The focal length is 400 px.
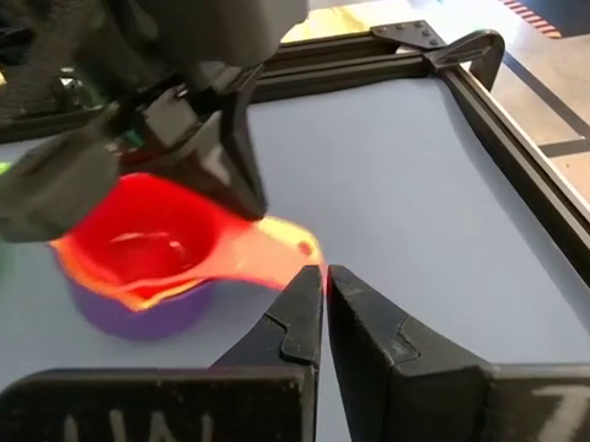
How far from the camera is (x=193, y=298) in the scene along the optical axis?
0.25m

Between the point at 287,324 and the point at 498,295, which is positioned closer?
the point at 287,324

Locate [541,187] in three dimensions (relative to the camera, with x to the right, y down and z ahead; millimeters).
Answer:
(165, -23, 269)

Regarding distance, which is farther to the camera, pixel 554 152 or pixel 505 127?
pixel 554 152

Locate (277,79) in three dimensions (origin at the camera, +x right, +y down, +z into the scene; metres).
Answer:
(-0.017, -0.131, 0.371)

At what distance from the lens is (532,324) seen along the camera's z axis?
0.23m

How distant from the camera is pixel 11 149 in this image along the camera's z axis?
13.92 inches

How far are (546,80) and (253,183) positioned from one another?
2.06 metres

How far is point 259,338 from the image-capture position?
67 millimetres

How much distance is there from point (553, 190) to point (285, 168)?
0.617 ft

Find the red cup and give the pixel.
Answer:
(141,246)

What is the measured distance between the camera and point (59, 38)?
13.9 centimetres

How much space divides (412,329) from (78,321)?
235 mm

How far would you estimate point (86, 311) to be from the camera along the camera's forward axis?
9.71 inches

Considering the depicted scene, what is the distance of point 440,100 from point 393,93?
0.137ft

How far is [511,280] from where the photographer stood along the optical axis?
0.802 feet

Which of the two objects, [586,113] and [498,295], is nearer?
[498,295]

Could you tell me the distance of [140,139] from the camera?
16.2 centimetres
